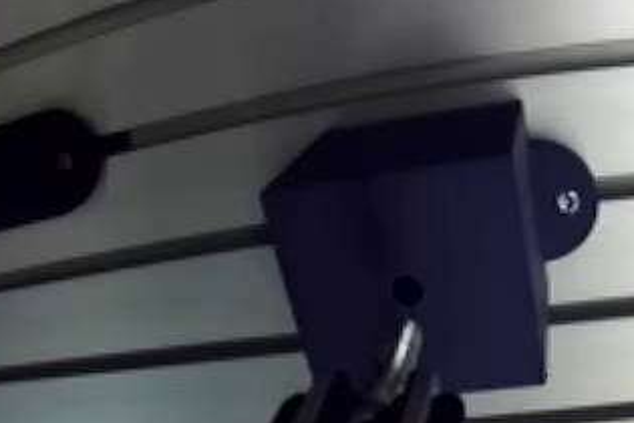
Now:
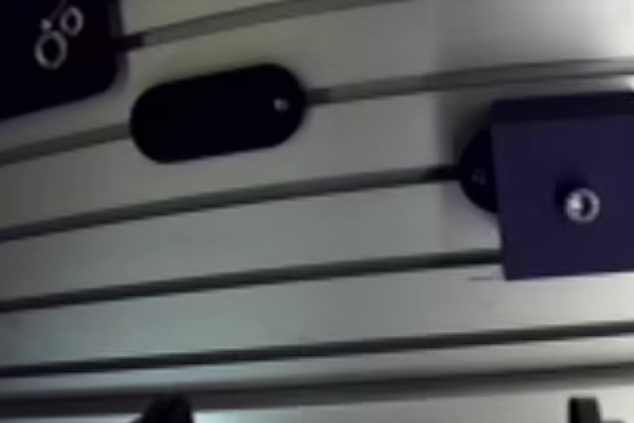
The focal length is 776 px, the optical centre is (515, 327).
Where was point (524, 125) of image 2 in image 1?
[315, 187]
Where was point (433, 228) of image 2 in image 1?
[273, 302]
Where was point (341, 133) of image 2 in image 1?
[148, 189]
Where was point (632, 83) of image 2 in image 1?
[520, 89]
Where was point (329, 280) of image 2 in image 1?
[165, 368]
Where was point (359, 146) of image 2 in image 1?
[170, 202]
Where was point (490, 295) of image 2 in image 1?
hidden
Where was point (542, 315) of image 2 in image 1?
hidden
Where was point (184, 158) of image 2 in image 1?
out of view
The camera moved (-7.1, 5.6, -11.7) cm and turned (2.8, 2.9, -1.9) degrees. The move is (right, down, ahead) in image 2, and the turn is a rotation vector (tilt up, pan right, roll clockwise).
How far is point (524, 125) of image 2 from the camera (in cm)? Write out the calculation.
Match in image 1: (315, 187)
Lens distortion: too large to triangulate
Depth by eye ≈ 33.0 cm
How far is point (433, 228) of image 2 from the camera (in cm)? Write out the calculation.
Match in image 1: (273, 302)
Lens distortion: too large to triangulate
Depth by eye ≈ 42.4 cm
